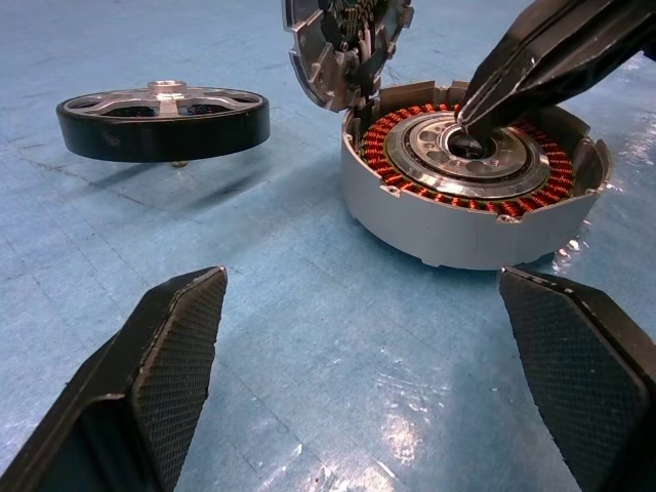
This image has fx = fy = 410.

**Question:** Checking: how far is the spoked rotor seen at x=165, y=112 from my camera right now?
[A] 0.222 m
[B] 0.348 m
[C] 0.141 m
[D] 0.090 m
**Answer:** C

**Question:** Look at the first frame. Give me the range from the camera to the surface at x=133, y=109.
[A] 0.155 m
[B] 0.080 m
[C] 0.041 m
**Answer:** A

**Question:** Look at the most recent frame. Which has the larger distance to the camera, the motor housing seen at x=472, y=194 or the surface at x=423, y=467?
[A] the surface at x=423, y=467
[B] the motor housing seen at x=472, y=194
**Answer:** B

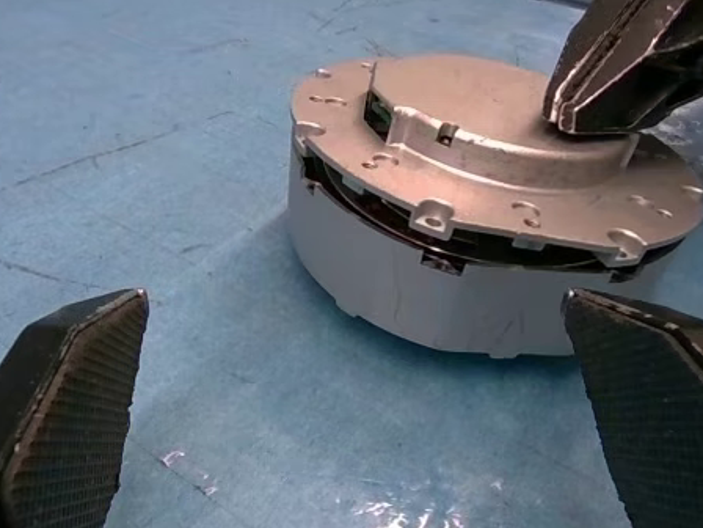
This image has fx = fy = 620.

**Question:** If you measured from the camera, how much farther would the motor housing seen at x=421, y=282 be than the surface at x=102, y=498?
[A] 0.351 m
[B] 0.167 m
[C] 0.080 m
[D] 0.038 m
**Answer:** D

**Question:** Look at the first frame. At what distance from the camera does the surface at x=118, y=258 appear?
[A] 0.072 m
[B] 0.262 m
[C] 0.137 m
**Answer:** C

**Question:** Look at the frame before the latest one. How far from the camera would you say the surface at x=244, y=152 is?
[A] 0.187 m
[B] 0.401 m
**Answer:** A

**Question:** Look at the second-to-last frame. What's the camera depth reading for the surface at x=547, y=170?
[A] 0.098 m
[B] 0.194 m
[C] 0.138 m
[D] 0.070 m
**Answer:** C

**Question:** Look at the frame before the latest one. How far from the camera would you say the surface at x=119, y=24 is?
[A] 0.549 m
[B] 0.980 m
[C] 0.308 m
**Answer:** C

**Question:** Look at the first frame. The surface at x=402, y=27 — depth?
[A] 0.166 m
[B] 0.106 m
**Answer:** A

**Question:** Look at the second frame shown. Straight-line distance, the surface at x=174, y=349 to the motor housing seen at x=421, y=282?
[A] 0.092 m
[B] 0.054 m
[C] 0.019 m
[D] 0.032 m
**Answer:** B

